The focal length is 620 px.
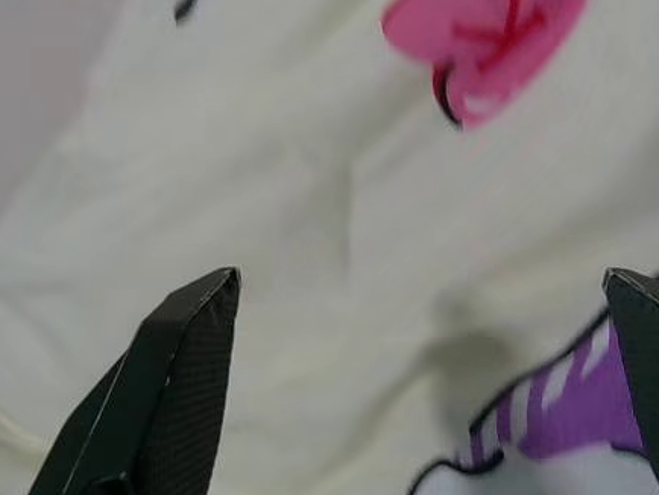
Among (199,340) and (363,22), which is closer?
(199,340)

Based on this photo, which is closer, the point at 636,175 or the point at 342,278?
the point at 636,175

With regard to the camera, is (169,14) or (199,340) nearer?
(199,340)

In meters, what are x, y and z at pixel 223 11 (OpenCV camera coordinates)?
(-0.049, -0.110, 0.284)

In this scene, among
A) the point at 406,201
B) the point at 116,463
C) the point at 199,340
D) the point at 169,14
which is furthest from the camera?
the point at 169,14

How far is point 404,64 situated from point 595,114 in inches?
2.84

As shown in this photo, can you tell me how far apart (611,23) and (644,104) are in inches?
1.24

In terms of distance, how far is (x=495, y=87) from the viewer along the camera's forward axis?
0.606 feet

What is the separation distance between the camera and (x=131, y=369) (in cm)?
8.2

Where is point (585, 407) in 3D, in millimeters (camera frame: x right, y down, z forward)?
(56, 35, 134)

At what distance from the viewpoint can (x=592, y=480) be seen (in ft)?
0.42

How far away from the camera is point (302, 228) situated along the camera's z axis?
0.736 feet

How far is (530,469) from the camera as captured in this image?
5.58 inches

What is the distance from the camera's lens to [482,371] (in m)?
0.16

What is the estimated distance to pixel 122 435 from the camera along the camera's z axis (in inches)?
2.85

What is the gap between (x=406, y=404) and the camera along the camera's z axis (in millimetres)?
171

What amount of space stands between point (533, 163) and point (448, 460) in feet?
0.27

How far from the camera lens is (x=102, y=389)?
0.08 m

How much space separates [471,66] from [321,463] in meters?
0.13

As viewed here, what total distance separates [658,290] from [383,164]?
122 mm

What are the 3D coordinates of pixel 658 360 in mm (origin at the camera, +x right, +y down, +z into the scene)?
(48, 17, 89)

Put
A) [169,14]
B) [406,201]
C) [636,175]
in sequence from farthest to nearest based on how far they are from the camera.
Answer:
[169,14] > [406,201] > [636,175]

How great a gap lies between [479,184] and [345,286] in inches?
2.22
